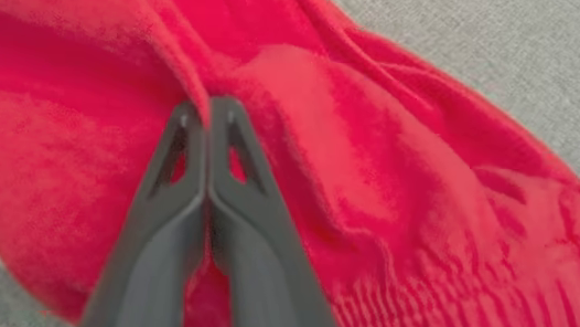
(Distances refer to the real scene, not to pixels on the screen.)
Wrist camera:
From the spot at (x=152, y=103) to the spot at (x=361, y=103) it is 5 cm.
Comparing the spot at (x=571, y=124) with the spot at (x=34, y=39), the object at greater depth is the spot at (x=571, y=124).
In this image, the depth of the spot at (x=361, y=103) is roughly 15 cm.
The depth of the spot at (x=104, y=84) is 13 cm.
